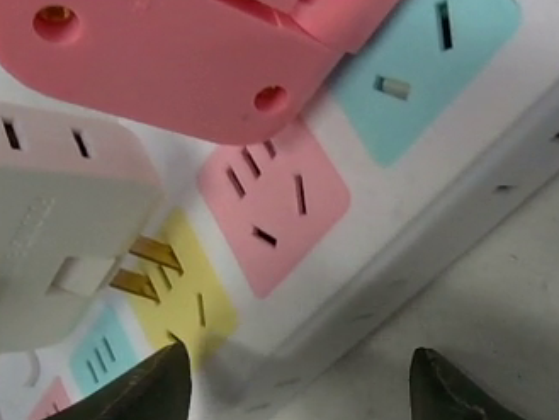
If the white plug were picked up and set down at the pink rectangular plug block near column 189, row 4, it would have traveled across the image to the right.
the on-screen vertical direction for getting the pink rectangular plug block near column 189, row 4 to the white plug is down
